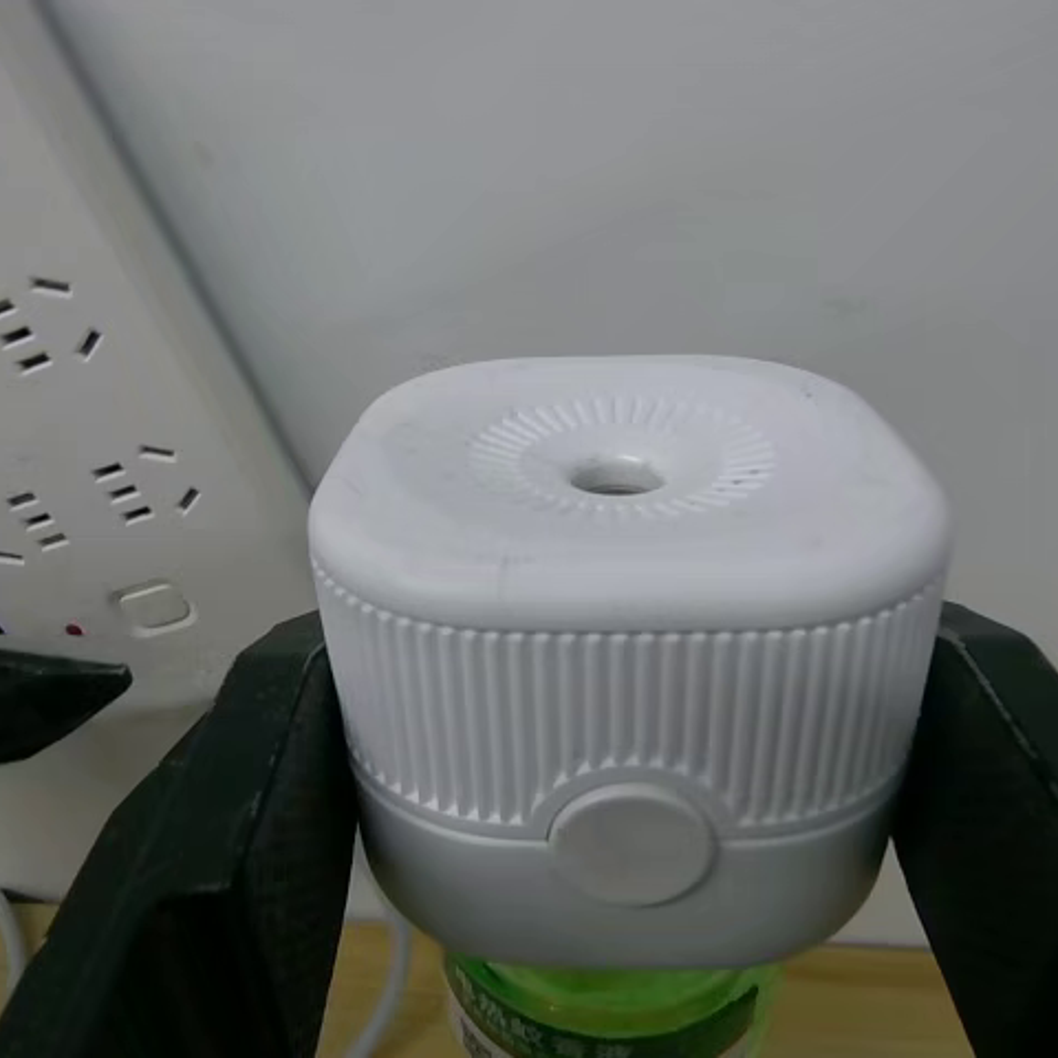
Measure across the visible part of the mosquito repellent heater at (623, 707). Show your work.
Physical size ~ 5.0 cm
Opposite edges: (340, 707), (920, 707)
Size in the image = 920 - 340 = 580 px
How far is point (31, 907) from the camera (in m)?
0.394
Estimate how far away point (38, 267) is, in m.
0.177
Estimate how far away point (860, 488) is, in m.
0.071
